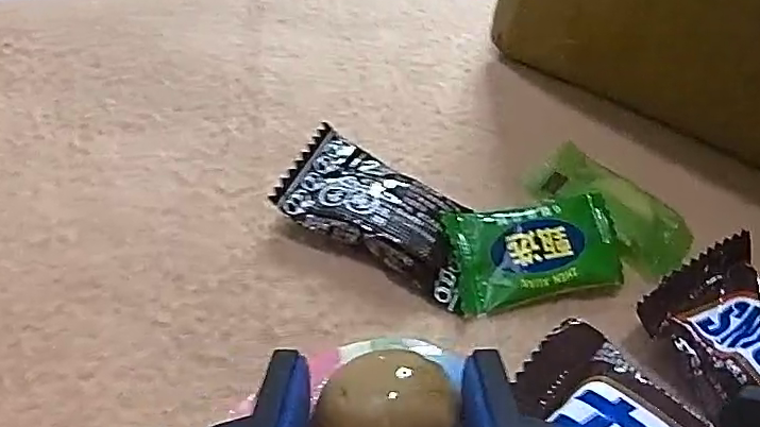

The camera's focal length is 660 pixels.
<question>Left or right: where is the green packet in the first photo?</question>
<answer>right</answer>
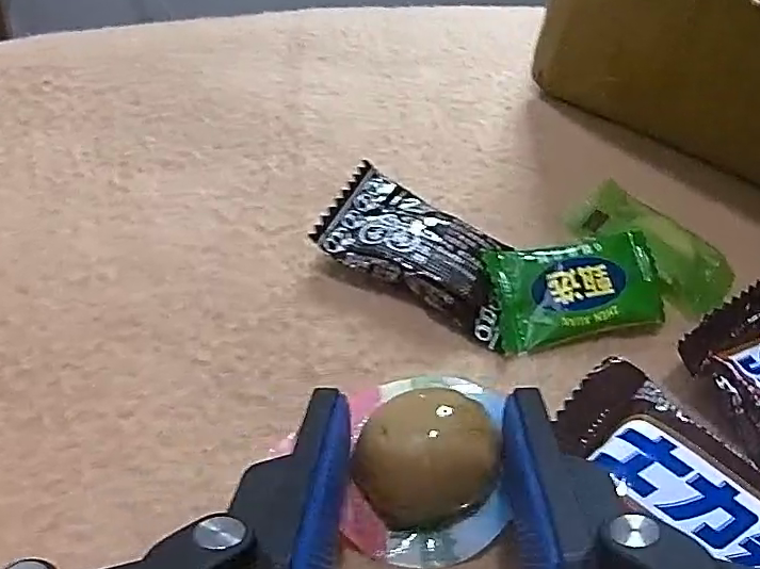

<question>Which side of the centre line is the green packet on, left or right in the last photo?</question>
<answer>right</answer>
